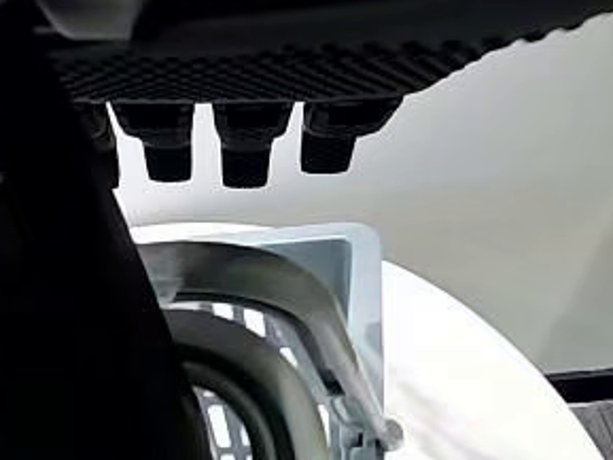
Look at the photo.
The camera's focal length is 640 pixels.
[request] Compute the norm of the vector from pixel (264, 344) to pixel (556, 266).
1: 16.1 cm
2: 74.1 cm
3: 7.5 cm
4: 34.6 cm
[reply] 2: 74.1 cm
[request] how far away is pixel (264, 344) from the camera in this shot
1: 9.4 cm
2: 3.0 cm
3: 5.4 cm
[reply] 1: 9.4 cm
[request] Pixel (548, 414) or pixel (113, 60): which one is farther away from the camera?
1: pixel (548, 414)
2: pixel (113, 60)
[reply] 1: pixel (548, 414)
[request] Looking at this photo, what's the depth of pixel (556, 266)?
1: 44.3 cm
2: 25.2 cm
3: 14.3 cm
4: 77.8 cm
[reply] 4: 77.8 cm
